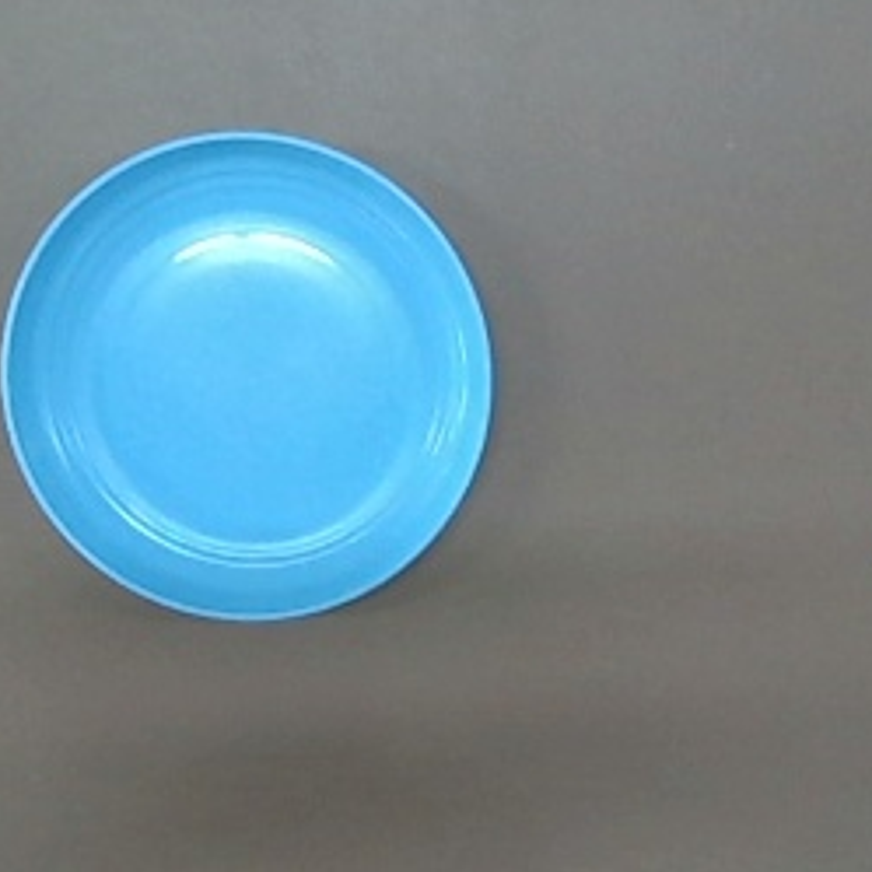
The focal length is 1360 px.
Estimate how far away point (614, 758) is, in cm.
60.9
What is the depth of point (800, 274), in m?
0.573
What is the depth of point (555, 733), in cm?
60.6
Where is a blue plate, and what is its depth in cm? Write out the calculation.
Position in the image: (250, 379)
Opposite edges: (1, 378), (492, 378)
Span in pixels = 492 − 1 = 491 px
Physical span ≈ 19.7 cm
Distance = focal length × physical span / span in pixels = 1360 × 19.7 / 491 = 54.6 cm
